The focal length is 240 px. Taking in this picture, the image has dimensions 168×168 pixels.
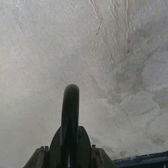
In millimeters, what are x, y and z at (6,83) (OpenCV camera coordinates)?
(-75, 0, 231)

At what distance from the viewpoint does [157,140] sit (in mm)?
256

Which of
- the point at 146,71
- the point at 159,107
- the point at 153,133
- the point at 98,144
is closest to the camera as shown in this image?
the point at 146,71

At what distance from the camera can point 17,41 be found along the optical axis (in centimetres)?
18.8

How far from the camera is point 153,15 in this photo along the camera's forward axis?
0.150 meters

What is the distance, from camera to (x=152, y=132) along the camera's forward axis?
0.810 ft

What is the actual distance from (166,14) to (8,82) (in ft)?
0.498

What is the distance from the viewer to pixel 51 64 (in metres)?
0.199

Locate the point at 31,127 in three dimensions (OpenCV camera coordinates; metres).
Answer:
(-0.065, 0.054, 0.290)

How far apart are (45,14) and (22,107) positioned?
12.6 cm

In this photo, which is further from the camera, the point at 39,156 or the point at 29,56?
the point at 29,56

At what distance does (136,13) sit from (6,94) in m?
0.154

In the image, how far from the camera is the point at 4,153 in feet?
1.232

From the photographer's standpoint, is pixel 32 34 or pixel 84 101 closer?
pixel 32 34

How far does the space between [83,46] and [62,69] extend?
32 millimetres

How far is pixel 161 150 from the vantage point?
0.890 ft

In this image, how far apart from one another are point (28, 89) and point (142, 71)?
4.28 inches

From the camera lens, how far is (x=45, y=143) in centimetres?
31.6

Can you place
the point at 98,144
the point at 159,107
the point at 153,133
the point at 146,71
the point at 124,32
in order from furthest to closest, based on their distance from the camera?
the point at 98,144 > the point at 153,133 > the point at 159,107 > the point at 146,71 > the point at 124,32

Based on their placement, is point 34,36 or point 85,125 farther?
point 85,125

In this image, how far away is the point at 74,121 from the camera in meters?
0.115

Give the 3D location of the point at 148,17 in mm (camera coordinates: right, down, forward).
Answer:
(39, -40, 152)
